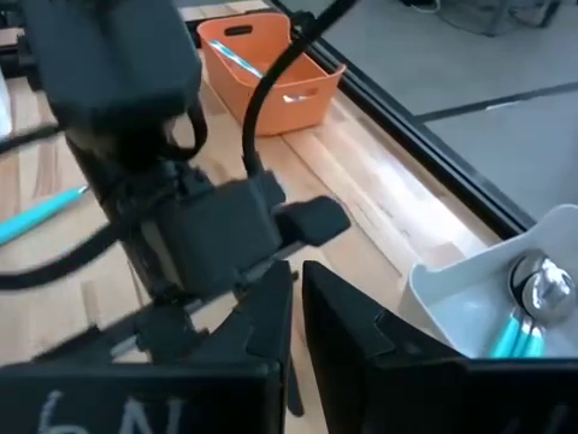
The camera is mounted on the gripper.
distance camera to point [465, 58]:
9ft
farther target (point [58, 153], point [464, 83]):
point [464, 83]
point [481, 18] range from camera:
10ft
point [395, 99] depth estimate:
7ft
